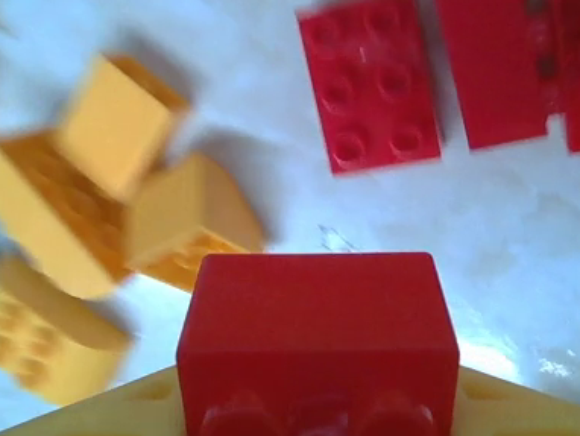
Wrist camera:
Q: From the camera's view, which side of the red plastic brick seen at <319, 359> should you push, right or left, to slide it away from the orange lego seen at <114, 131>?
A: left
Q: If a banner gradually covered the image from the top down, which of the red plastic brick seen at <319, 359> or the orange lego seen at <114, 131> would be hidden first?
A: the orange lego
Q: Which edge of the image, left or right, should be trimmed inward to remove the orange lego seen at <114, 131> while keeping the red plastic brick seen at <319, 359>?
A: left
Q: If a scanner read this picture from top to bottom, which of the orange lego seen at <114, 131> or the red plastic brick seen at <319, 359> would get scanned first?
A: the orange lego
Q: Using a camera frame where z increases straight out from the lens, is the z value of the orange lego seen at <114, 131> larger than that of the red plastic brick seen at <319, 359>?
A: yes
